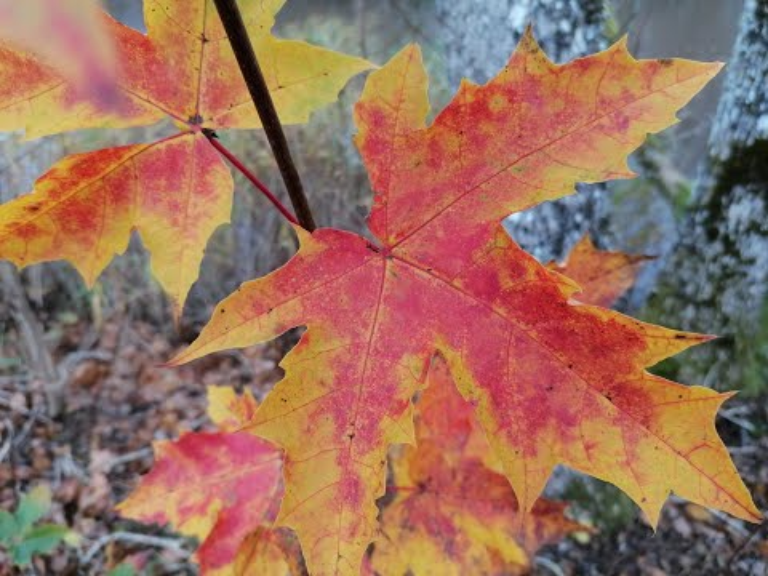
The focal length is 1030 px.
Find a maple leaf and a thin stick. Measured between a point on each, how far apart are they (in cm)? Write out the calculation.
Maple leaf: at (599, 272), depth ≈ 45.5 cm
Thin stick: at (133, 540), depth ≈ 71.7 cm
Offset in the image plane ≈ 32.4 cm
Depth offset = 71.7 - 45.5 = 26.2 cm
Distance = √(offset in the image plane² + depth offset²) = √(32.4² + 26.2²) = 41.7 cm
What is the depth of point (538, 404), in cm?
32.6
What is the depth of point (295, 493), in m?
0.32
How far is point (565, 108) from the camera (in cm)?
32.8
